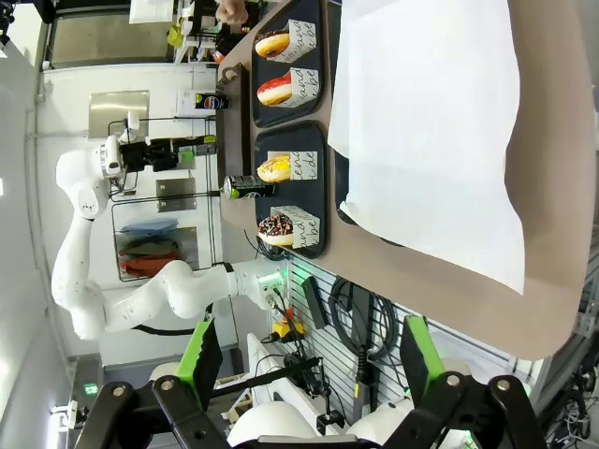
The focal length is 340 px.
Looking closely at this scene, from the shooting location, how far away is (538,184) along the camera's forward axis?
0.264 m

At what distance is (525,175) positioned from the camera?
0.276m

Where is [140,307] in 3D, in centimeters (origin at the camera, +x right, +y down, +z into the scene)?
(-48.5, 23.2, 93.8)

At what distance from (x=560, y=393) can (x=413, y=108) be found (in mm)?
600

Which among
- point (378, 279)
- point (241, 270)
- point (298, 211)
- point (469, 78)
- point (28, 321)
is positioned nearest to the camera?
point (469, 78)

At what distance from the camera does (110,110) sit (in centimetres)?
376.7

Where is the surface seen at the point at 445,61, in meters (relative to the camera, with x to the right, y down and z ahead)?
(0.159, -0.185, 0.314)

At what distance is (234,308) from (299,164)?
416.2 centimetres

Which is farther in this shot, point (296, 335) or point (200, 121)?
point (200, 121)

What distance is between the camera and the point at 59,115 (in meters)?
3.482

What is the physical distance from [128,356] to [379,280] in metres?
4.916

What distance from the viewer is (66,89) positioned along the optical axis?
3451 millimetres

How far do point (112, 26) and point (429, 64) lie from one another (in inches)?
198.13

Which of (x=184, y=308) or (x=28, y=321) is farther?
(x=28, y=321)

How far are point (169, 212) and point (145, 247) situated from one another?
58.8cm

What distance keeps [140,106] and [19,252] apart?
2.430m

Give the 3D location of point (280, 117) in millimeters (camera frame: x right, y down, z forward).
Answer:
(-44, -253, 726)

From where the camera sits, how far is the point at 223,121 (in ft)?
3.670

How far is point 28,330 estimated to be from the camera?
299.0 centimetres

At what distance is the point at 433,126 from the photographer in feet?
1.139

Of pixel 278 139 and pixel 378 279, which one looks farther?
pixel 278 139

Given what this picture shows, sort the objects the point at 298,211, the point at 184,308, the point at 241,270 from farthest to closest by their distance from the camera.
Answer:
1. the point at 241,270
2. the point at 184,308
3. the point at 298,211

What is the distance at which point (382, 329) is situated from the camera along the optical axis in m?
0.733
